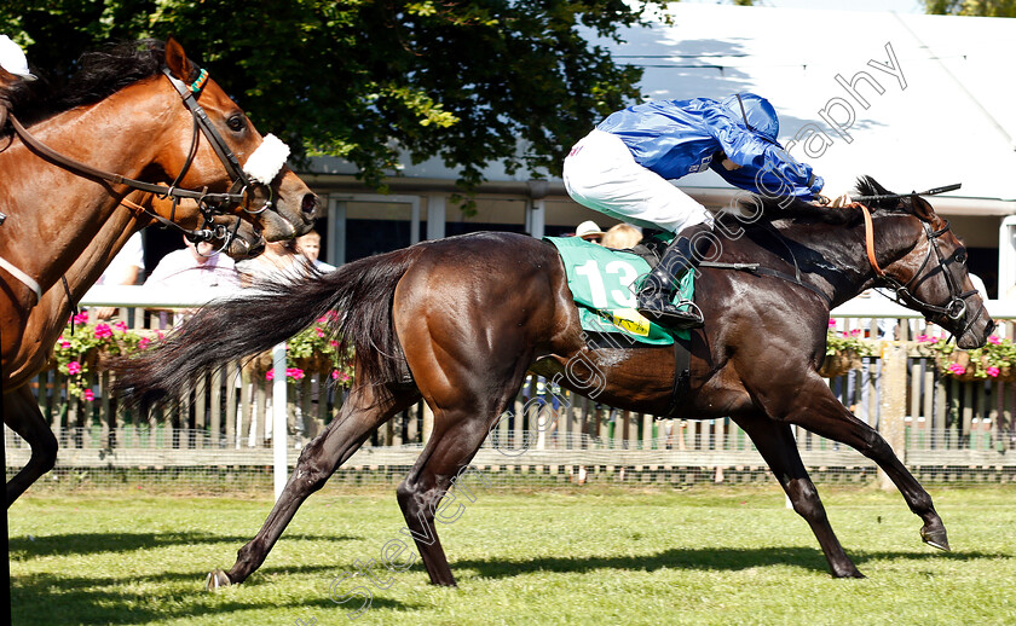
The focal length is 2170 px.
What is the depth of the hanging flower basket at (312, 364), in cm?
1407.8
